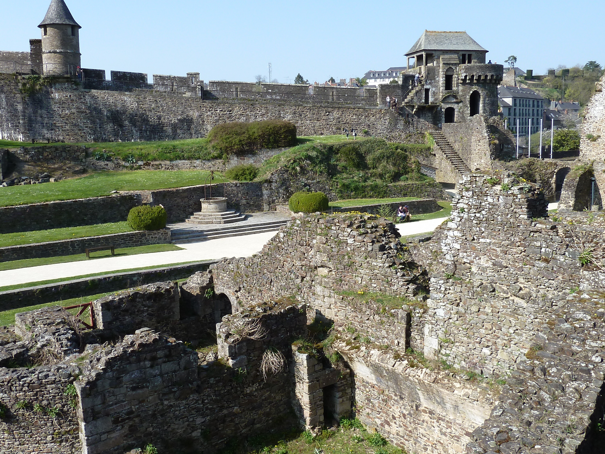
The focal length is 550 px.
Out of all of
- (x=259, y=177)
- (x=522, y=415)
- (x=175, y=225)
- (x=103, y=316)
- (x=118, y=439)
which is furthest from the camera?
(x=259, y=177)

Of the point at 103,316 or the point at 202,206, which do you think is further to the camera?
the point at 202,206

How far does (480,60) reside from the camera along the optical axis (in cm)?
4215

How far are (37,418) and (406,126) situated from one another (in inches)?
1415

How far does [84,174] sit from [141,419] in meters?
25.0

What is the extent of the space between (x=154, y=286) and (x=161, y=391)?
3310 millimetres

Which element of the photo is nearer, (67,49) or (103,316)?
(103,316)

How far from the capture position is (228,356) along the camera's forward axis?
8.11m

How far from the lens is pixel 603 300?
20.9 ft

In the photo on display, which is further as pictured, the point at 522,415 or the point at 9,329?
the point at 9,329

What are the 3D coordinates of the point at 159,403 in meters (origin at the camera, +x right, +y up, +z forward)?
(-1.93, -2.39, 7.41)

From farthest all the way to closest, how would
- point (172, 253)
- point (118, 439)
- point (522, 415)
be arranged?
point (172, 253), point (118, 439), point (522, 415)

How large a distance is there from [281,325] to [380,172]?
82.0 feet

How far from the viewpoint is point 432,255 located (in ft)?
32.5

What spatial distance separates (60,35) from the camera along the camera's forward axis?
1330 inches

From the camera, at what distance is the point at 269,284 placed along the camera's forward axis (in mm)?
10597

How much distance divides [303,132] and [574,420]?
3458cm

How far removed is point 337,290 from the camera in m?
9.29

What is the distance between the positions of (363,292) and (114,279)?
936cm

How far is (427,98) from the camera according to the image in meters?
40.4

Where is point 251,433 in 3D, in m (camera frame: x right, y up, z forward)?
(-0.78, -3.15, 8.43)

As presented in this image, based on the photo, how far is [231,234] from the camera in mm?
23648

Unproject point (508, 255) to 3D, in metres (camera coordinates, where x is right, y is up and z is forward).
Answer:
(2.79, -0.38, 7.61)
